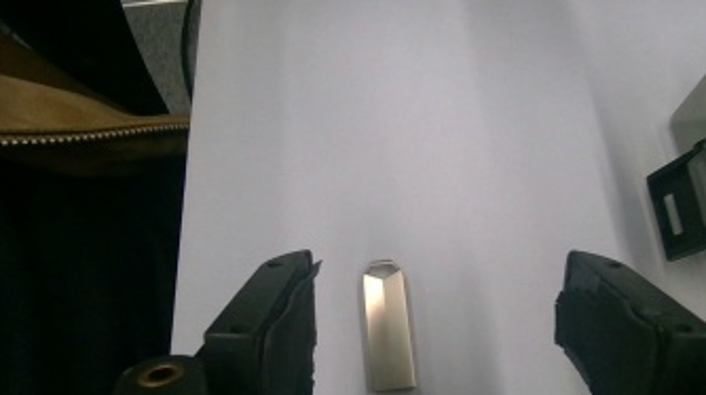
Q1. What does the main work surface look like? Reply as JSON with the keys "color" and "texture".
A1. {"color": "light grey", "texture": "smooth"}

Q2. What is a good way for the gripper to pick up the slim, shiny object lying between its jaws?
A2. Grip it gently across its narrow sides

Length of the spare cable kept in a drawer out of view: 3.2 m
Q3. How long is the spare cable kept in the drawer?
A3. The spare cable is 3.2 m long.

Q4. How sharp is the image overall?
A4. Slightly soft and grainy

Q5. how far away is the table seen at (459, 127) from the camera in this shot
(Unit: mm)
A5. 156

